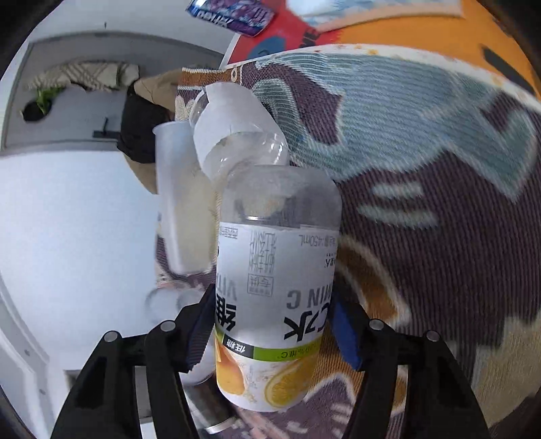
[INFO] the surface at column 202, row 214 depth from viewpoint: 253 mm
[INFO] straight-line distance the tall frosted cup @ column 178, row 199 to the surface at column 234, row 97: 145 mm
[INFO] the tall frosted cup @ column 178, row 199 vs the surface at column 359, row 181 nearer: the surface at column 359, row 181
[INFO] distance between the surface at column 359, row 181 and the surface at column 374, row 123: 40 mm
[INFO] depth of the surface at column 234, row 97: 141 mm
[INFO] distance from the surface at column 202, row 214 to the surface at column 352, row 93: 213 mm
